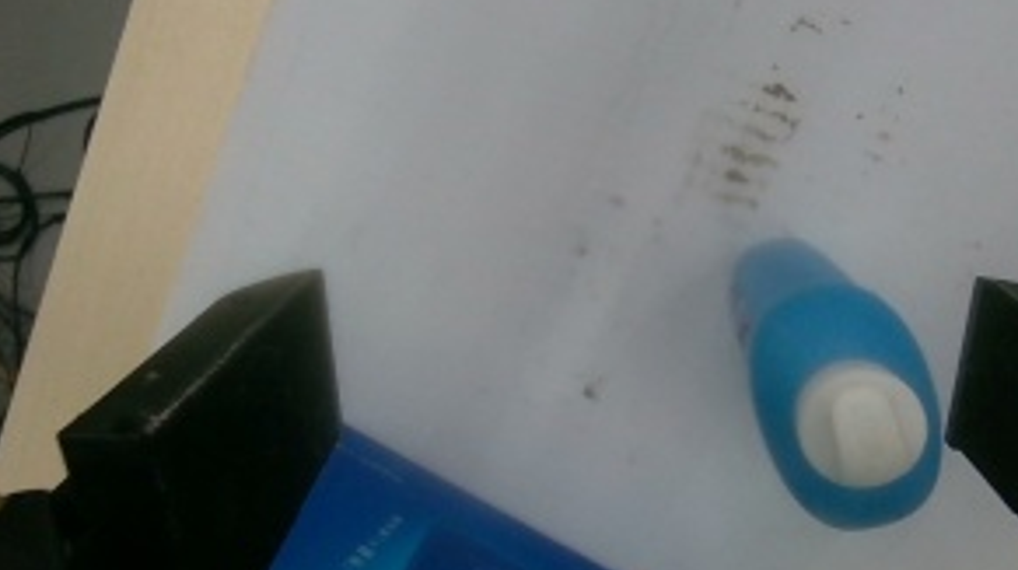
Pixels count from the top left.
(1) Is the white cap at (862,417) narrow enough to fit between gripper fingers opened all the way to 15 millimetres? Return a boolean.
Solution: False
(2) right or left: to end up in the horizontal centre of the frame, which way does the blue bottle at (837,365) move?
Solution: left
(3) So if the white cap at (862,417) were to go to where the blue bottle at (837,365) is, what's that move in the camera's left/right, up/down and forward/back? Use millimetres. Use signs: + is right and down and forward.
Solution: -3, -12, 11
